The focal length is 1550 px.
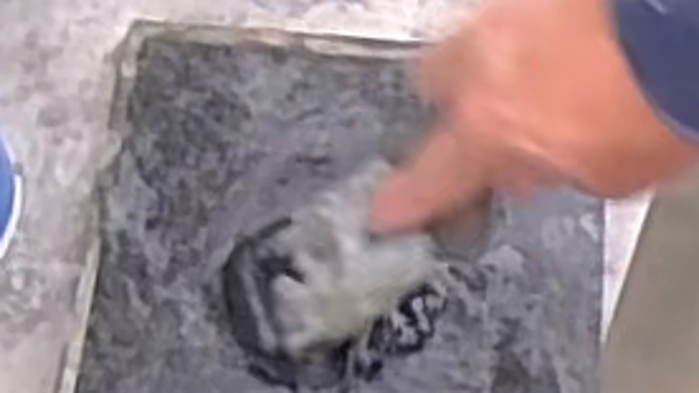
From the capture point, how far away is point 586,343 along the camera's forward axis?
22.71 inches

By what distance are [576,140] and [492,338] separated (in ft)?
0.521

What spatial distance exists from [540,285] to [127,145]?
170 millimetres

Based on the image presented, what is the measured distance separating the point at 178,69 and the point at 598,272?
0.186 meters

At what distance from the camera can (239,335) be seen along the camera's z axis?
566 millimetres

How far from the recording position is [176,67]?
627 mm

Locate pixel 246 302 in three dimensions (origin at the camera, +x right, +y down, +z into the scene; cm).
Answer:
(-3.7, 3.8, 56.4)

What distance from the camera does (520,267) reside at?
0.588 meters

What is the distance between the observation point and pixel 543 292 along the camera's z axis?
1.917 feet

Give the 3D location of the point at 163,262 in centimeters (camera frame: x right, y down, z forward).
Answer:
(-7.1, 2.5, 59.0)

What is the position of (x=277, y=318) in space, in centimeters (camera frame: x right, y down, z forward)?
(-2.6, 4.3, 55.8)

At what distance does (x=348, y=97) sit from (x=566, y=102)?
0.199 metres

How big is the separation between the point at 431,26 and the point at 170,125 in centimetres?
12.3

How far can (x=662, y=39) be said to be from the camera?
16.41 inches

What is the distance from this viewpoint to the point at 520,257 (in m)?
0.590

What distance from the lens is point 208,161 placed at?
1.993ft

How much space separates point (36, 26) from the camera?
0.661 meters
